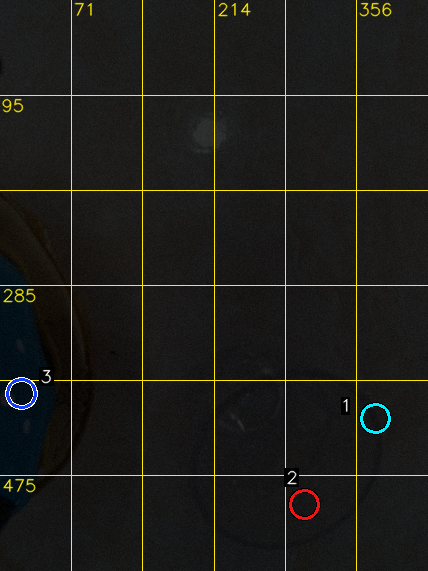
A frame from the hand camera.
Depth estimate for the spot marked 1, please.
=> Close to 18.2 cm.
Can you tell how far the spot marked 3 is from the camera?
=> The camera is 19.4 cm from the spot marked 3.
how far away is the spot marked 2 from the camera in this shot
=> 20.7 cm, roughly.
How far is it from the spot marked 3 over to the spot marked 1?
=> Best guess: 15.6 cm.
